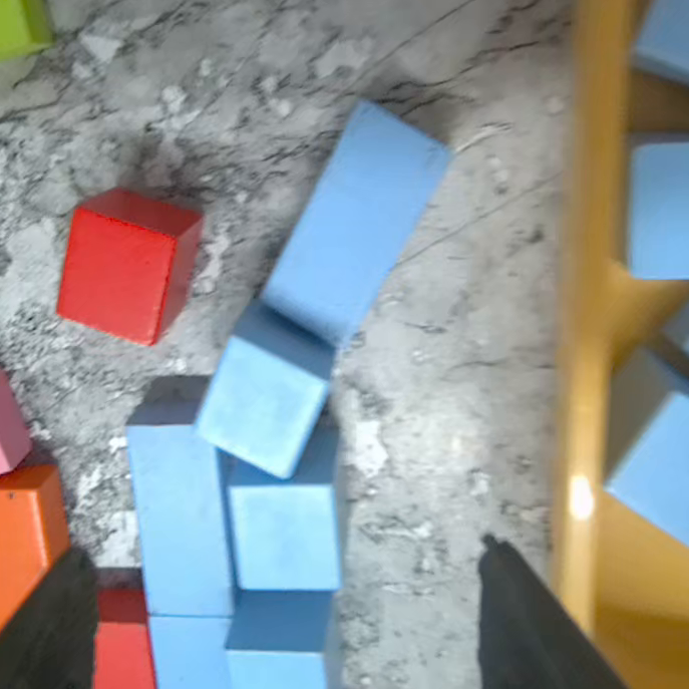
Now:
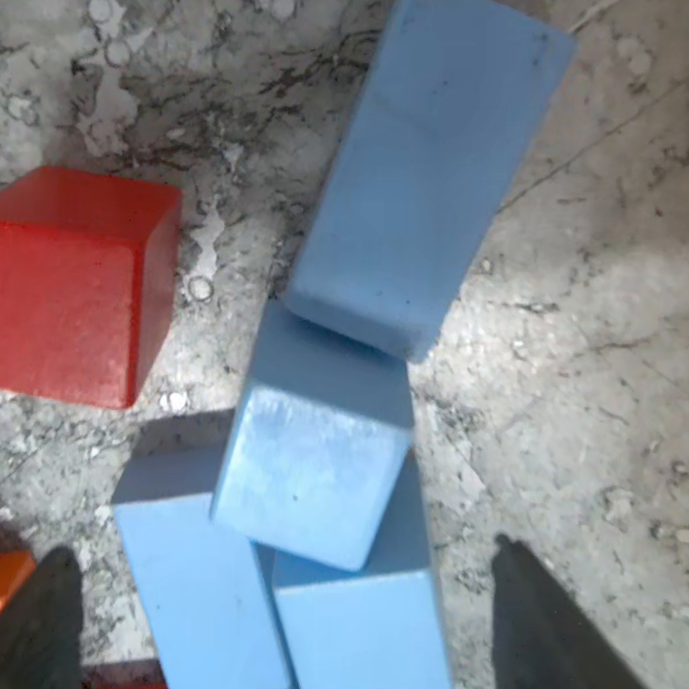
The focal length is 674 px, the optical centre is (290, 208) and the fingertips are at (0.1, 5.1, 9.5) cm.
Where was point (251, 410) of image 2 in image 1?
[230, 357]
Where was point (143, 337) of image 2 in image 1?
[168, 302]
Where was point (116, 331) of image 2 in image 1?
[152, 294]
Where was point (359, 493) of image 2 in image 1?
[293, 422]
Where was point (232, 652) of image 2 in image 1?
[192, 552]
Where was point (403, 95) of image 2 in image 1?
[348, 174]
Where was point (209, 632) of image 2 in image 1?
[179, 534]
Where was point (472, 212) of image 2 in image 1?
[384, 252]
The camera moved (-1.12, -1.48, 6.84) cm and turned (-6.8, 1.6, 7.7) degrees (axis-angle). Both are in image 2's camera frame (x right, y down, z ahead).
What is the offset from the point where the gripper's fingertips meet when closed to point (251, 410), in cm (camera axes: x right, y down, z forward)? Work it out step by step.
In image 1: (230, 357)
Lens distortion: small
With the camera's turn undone = (230, 357) rotated by (6.8, -1.6, -7.7) degrees = (227, 283)
Parallax in y = 283 - 410 = -127 px
Pixels from centre = 283 - 208 = 75 px
Depth = (focal length · move down - pixels from centre · move ahead) / parallax = (674 · (-1.48) - 75 · 6.84) / (-127) = (-997.52 - 513) / (-127) = -1510.52 / (-127) = 11.9 cm
Right of the camera ≈ -0.7 cm
Down from the camera ≈ 3.3 cm
From the fingertips = (right, down, depth) - fingertips = (-0.7, 3.3, 11.9) - (0.1, 5.1, 9.5) = (-0.8, -1.8, 2.4) cm
Between the fingers? no
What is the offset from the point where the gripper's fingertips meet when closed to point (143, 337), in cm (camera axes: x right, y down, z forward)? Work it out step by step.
In image 1: (168, 302)
Lens distortion: small
With the camera's turn undone = (168, 302) rotated by (6.8, -1.6, -7.7) degrees = (158, 239)
Parallax in y = 239 - 337 = -98 px
Pixels from centre = 239 - 208 = 31 px
Depth = (focal length · move down - pixels from centre · move ahead) / parallax = (674 · (-1.48) - 31 · 6.84) / (-98) = (-997.52 - 212.04) / (-98) = -1209.56 / (-98) = 12.3 cm
Right of the camera ≈ -2.7 cm
Down from the camera ≈ 2.2 cm
From the fingertips = (right, down, depth) - fingertips = (-2.7, 2.2, 12.3) - (0.1, 5.1, 9.5) = (-2.8, -2.9, 2.8) cm
Between the fingers? no
